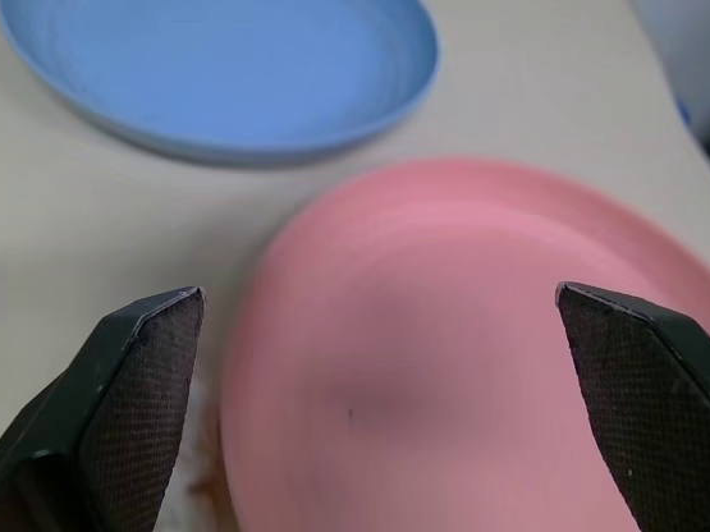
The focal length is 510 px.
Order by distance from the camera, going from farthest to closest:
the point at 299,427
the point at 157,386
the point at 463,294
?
the point at 463,294 > the point at 299,427 > the point at 157,386

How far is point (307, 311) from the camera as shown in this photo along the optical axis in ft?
0.56

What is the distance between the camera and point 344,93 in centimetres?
24.4

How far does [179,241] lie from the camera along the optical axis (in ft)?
0.58

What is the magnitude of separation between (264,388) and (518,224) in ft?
0.43

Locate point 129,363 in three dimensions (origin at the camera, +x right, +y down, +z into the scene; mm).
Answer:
(-30, 13, 66)

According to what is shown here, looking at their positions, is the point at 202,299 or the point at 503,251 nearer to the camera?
the point at 202,299

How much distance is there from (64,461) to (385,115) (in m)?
0.21

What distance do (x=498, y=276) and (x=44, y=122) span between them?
190 mm

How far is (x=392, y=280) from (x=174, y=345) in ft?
0.36

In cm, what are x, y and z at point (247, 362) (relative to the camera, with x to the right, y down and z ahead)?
(-3.2, 2.9, 15.0)

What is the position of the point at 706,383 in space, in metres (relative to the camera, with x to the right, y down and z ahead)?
(0.043, 0.014, 0.064)

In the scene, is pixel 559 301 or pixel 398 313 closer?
pixel 559 301

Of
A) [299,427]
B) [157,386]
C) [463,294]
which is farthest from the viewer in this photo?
[463,294]

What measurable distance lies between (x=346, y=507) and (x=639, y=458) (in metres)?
0.08

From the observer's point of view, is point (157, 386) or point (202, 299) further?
point (202, 299)

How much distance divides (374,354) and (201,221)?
0.259 ft

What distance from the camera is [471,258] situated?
0.658 ft

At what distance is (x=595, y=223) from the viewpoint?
0.23m

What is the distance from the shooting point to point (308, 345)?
0.16 metres

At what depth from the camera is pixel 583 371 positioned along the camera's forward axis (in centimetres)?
9.4

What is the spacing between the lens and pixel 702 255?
23.3 cm

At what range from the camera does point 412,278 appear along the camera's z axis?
0.19 meters
